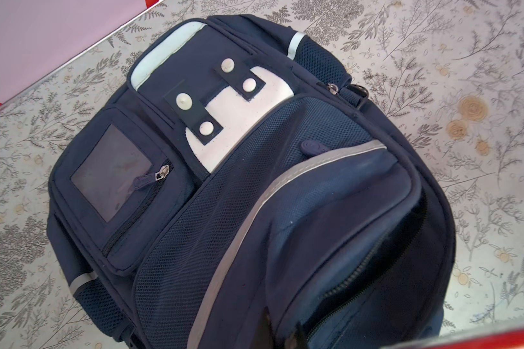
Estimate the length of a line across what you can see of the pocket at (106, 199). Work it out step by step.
Actual size ~ 13.3 cm
Edges: (77, 238), (156, 135)
Size in pixels = sqrt((156 - 77)**2 + (238 - 135)**2) = 130 px
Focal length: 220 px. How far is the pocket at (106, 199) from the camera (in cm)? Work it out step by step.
Distance from the camera = focal length * actual size / size in pixels = 220 * 13.3 / 130 = 22.5 cm
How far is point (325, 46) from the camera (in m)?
0.337
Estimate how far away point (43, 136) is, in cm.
32.8
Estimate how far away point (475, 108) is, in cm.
30.4
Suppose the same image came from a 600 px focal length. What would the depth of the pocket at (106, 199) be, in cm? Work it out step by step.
Distance from the camera = focal length * actual size / size in pixels = 600 * 13.3 / 130 = 61.4 cm
